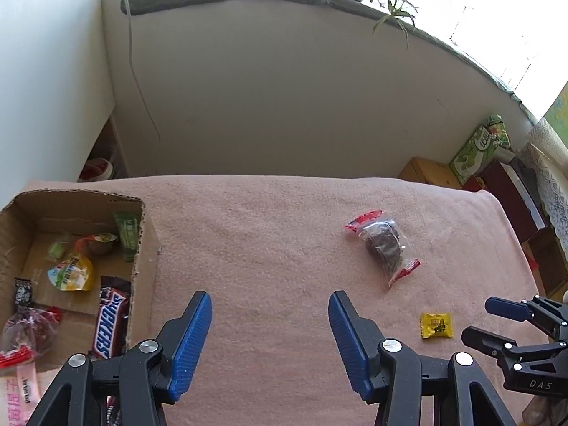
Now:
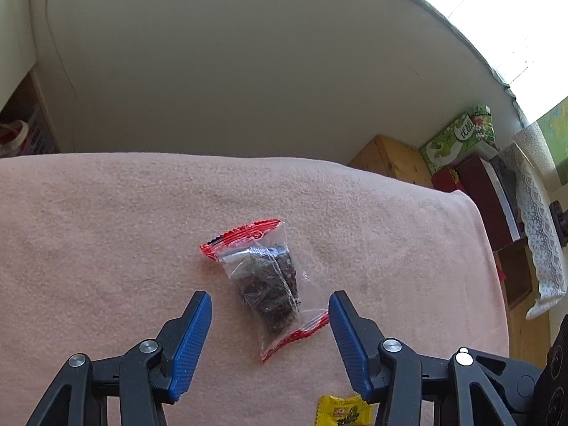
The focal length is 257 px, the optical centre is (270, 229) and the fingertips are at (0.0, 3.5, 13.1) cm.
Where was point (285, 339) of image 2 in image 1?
[398, 275]
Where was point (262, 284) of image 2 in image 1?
[384, 240]
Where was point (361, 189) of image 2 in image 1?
[418, 193]
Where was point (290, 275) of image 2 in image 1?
[397, 235]
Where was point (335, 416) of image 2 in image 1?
[432, 326]
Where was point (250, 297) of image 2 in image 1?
[378, 248]
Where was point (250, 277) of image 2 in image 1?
[379, 236]
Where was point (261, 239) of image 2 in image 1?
[378, 218]
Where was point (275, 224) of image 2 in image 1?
[380, 212]
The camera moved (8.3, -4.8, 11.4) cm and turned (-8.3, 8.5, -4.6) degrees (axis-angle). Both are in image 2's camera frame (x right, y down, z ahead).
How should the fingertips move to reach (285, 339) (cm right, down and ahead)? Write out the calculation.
Same point in image 1: (398, 275)
Lens distortion: noticeable, but triangulation still works here
With the camera's turn undone = (398, 275) rotated by (8.3, -8.5, 4.6) degrees = (349, 244)
Shift in y = 244 - 339 = -95 px
Pixels from centre = 244 - 229 = 15 px
Depth = (focal length × move down - pixels from centre × move ahead) / shift = (257 × (-4.8) - 15 × 11.4) / (-95) = (-1233.6 - 171) / (-95) = -1404.6 / (-95) = 14.8 cm
Right of the camera ≈ 0.9 cm
Down from the camera ≈ 6.7 cm
Offset = (right, down, depth) - fingertips = (0.9, 6.7, 14.8) - (0.0, 3.5, 13.1) = (0.9, 3.2, 1.7) cm
Between the fingers? no
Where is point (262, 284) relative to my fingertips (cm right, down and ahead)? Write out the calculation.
Same point in image 1: (384, 240)
Lens distortion: too large to triangulate
Depth ≈ 13.8 cm
Right of the camera = (x - centre x) × depth / focal length = (262 - 270) × 13.8 / 257 = -0.4 cm
Down from the camera = (y - centre y) × depth / focal length = (284 - 229) × 13.8 / 257 = 3.0 cm
Offset = (right, down, depth) - fingertips = (-0.4, 3.0, 13.8) - (0.0, 3.5, 13.1) = (-0.4, -0.5, 0.7) cm
Between the fingers? maybe
